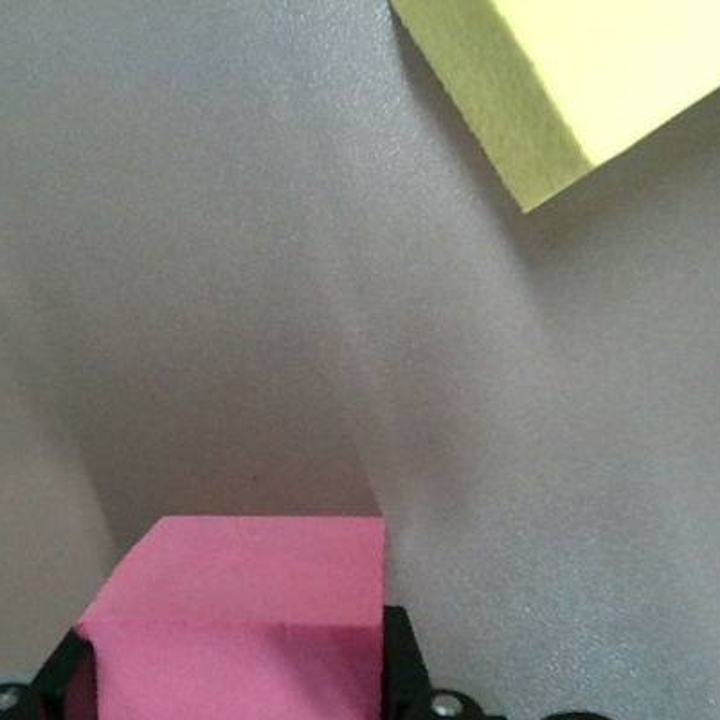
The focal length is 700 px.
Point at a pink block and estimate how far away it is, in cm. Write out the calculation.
Location: (234, 627)
Edges: (98, 668), (380, 668)
Size in the image = 380 - 98 = 282 px
Real size: about 5.2 cm
Distance from the camera = focal length * real size / size in the image = 700 * 5.2 / 282 = 12.9 cm
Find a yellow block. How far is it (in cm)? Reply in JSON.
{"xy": [566, 56], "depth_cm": 10.3}
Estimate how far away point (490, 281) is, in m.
0.167
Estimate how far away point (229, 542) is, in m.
0.165
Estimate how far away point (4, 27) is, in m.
0.178
